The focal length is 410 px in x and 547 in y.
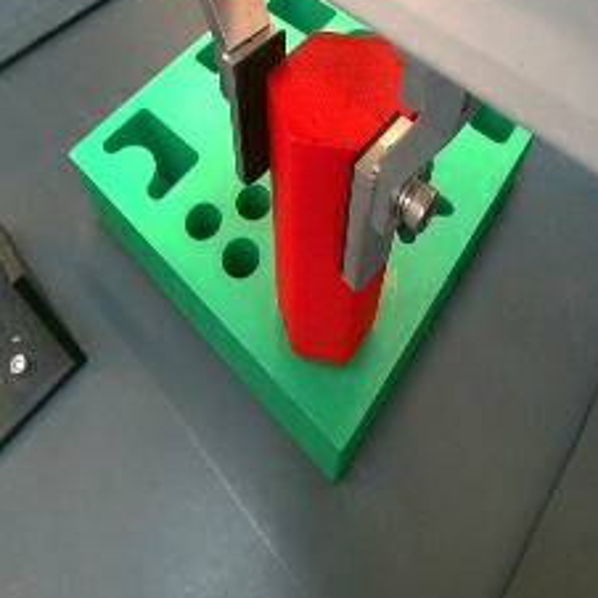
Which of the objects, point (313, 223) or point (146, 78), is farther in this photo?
point (146, 78)

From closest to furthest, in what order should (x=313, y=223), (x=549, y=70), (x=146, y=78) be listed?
(x=549, y=70) < (x=313, y=223) < (x=146, y=78)

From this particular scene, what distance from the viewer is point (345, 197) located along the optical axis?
0.435ft

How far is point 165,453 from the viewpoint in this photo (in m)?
0.239

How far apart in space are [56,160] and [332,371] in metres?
0.279

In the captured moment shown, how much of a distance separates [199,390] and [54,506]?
93mm

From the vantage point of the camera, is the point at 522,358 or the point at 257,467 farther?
the point at 522,358

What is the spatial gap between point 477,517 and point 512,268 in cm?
13.3

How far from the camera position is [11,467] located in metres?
0.235

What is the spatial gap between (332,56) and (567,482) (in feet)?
0.672

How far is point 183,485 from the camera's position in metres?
0.231

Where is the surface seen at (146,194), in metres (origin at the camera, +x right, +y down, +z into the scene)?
(-0.095, -0.049, 0.253)

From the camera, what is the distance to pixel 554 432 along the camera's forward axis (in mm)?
244

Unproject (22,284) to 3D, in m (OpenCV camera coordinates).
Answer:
(-0.142, -0.006, 0.205)

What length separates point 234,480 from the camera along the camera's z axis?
0.763ft

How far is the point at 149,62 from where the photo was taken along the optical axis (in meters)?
0.386

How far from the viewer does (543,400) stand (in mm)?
252

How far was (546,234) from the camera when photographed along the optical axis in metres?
0.302

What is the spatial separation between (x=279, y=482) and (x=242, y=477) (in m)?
0.021

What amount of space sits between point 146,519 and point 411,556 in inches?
5.64

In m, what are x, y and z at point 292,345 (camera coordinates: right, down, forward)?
(-0.003, 0.016, 0.196)

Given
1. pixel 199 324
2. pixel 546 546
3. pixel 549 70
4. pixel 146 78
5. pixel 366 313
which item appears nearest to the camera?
pixel 549 70
